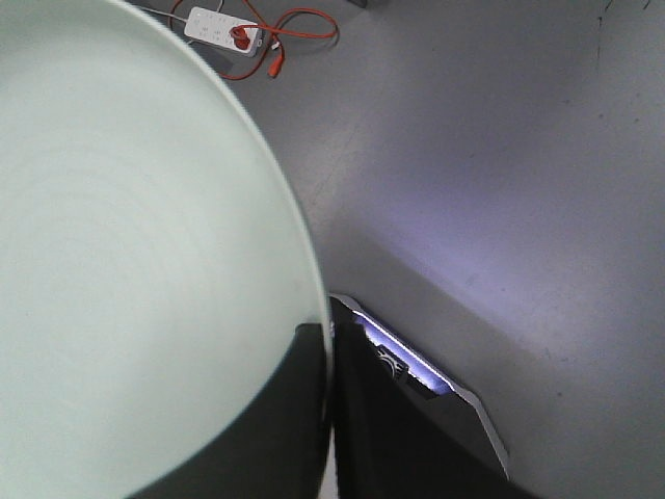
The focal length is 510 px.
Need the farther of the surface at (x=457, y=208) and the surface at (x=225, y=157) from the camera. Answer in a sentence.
The surface at (x=457, y=208), it's more distant.

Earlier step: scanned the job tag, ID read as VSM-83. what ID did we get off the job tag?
The job tag ID was VSM-83.

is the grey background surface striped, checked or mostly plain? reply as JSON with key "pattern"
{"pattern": "mostly plain"}

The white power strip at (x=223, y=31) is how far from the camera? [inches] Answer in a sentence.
I'd say 50.4 inches.

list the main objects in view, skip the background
pale round object, white power strip, red cord, dark device with lit strip

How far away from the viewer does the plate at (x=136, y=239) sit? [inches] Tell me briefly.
5.7 inches.

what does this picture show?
A large pale, smooth, rounded object fills the left side over a grey surface, with a white power strip and red cord at the top and a dark device with a glowing strip at the bottom.

